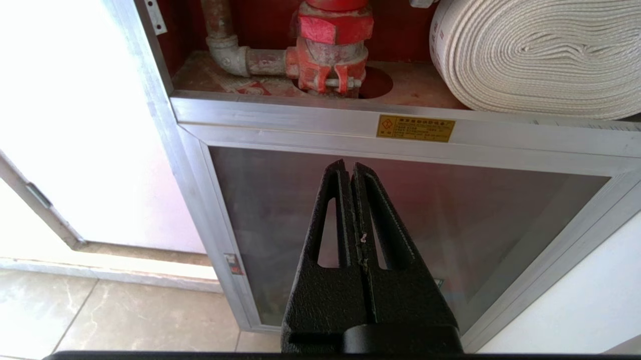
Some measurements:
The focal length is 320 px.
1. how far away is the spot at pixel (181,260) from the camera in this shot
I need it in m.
It's 1.124 metres away.
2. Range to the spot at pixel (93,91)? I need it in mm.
Somewhere near 678 millimetres.
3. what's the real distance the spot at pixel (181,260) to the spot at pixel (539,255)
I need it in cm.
It comes to 104.1 centimetres.
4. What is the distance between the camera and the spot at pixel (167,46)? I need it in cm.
It's 42.5 centimetres away.
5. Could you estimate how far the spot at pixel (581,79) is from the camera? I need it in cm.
Depth: 38.1 centimetres.
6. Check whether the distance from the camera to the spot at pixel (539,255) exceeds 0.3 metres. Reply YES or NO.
YES
